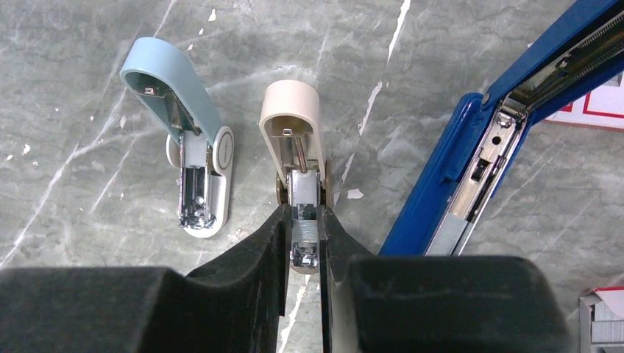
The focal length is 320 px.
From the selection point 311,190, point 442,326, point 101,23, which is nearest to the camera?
point 442,326

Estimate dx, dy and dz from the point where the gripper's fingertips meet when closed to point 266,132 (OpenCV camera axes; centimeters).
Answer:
(-1.4, -3.5, -2.7)

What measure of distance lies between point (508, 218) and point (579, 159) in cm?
4.8

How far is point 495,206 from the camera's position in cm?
17.7

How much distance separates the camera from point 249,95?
0.182m

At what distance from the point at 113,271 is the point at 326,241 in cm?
6.9

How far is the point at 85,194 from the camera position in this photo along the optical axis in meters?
0.198

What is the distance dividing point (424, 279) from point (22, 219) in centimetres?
26.5

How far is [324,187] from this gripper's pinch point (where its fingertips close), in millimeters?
20

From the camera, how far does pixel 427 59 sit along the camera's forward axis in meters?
0.172

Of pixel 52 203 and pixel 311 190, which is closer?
pixel 311 190

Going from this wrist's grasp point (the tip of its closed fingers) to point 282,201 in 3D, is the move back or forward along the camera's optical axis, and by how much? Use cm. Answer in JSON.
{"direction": "forward", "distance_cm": 2.1}

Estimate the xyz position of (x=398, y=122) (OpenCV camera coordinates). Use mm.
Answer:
(45, -29, 177)

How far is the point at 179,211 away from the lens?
0.177 metres

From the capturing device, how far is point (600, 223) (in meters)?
0.173

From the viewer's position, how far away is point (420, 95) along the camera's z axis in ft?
0.571

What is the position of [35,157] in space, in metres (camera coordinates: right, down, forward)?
(-0.177, -0.011, 0.198)

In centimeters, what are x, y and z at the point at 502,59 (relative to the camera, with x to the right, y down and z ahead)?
(9.8, -6.2, 16.8)

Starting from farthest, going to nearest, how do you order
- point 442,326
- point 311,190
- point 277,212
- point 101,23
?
point 101,23, point 311,190, point 277,212, point 442,326

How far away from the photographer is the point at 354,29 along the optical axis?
0.567 ft

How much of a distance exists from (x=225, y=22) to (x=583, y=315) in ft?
0.851

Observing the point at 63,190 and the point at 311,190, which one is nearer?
the point at 311,190

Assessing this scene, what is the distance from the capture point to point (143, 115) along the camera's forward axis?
188 mm

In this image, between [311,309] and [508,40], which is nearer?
[508,40]

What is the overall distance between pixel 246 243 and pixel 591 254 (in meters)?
0.192

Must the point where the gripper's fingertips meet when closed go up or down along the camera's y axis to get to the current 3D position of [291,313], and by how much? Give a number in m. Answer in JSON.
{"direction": "down", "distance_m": 0.066}

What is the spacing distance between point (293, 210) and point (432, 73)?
104 millimetres
